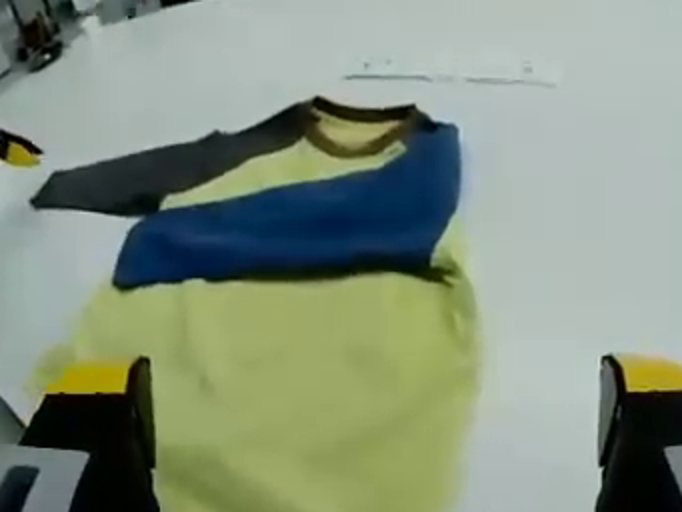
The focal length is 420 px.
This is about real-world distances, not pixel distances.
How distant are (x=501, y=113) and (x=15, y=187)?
2.647ft

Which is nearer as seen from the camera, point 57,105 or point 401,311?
point 401,311

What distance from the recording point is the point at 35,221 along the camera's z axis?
0.509 m

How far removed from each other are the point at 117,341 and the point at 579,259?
0.388m

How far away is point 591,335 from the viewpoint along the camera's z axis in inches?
9.86

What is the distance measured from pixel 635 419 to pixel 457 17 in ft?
2.450

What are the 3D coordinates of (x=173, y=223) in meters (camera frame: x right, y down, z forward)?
(-0.170, -0.028, 0.405)

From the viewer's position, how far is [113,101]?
740 millimetres

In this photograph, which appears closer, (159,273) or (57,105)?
(159,273)

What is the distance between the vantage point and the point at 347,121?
1.532ft

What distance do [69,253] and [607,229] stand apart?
0.566 meters

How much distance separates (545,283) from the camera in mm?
287

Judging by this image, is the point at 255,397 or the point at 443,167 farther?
the point at 443,167

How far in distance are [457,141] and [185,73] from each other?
23.54 inches

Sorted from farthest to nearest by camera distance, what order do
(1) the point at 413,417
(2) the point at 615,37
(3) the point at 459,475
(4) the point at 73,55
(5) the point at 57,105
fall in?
(4) the point at 73,55 → (5) the point at 57,105 → (2) the point at 615,37 → (1) the point at 413,417 → (3) the point at 459,475

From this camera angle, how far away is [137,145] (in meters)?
0.577

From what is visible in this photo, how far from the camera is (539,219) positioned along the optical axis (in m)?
0.326

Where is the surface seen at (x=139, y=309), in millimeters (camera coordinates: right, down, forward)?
(-183, 55, 356)

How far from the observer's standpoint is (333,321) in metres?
0.308

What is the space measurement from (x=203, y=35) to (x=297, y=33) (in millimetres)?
312

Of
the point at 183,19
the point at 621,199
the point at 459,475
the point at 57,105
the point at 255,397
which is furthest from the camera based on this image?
the point at 183,19

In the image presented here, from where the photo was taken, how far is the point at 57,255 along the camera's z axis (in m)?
0.443

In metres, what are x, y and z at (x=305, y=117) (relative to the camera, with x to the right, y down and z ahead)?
(-0.043, -0.160, 0.472)
